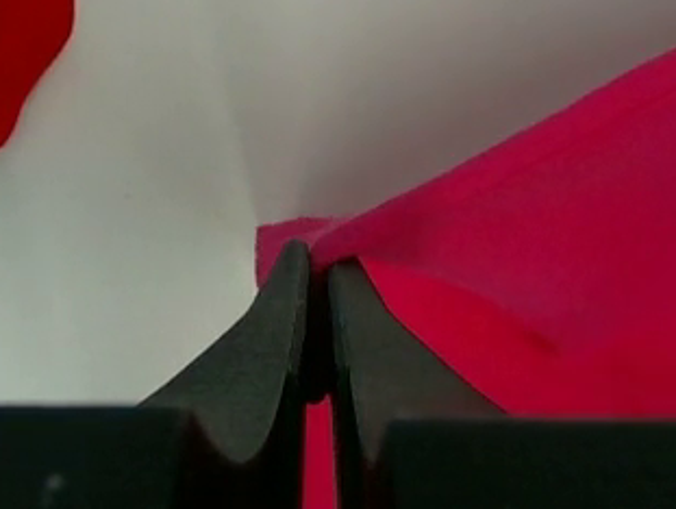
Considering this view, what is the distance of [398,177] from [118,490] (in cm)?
38.7

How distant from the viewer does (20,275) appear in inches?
16.82

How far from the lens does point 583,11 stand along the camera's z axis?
407 millimetres

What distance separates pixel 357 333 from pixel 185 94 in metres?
0.338

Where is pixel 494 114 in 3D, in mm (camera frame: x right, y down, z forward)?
(76, -69, 412)

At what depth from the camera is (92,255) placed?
0.425 meters

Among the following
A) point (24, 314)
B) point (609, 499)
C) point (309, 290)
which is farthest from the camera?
point (24, 314)

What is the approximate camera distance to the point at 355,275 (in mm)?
127

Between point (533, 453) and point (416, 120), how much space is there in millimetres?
388

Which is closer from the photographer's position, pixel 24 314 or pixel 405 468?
pixel 405 468

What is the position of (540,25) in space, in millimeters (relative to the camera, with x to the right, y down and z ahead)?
(99, -112, 409)

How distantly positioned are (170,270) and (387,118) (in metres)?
0.130

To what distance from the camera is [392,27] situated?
413mm

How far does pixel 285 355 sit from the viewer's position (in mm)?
96

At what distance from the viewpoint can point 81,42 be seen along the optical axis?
1.382ft

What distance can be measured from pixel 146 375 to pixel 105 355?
23 mm

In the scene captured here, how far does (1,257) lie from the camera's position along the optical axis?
427mm

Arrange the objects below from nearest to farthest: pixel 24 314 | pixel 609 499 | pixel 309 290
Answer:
pixel 609 499 → pixel 309 290 → pixel 24 314

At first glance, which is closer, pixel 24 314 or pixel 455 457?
pixel 455 457

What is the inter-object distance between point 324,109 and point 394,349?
1.076ft

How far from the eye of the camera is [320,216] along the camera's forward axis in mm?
418

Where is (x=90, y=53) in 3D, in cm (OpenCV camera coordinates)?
(-12.5, -10.1, 42.1)

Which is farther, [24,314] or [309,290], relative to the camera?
[24,314]
